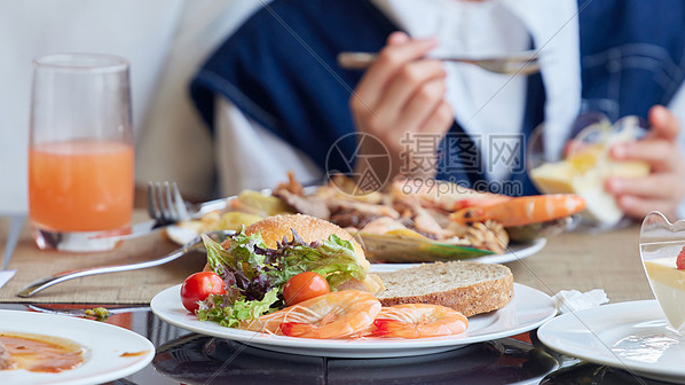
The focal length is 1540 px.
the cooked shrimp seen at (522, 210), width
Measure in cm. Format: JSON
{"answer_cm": 1.8}
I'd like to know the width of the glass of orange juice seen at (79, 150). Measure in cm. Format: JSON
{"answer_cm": 7.1}
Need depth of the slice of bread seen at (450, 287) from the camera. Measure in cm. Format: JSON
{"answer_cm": 83.5}
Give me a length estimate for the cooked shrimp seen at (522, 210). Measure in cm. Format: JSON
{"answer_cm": 8.9}
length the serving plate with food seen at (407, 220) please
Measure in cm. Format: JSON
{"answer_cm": 26.4}
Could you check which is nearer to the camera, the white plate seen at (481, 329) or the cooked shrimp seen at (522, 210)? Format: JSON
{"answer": "white plate"}
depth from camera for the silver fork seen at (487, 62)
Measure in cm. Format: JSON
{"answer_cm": 130.1}
